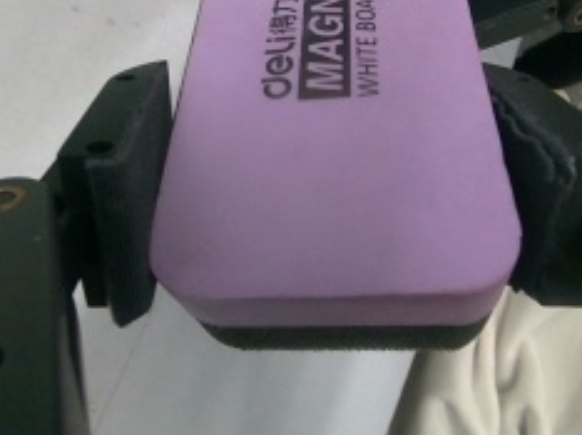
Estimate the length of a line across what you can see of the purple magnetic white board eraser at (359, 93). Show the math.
Physical size ≈ 4.9 cm
Edges: (182, 93), (486, 93)
Size in the image = 486 - 182 = 304 px
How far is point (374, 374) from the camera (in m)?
0.211
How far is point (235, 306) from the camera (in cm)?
7.6
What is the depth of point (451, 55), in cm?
8.8
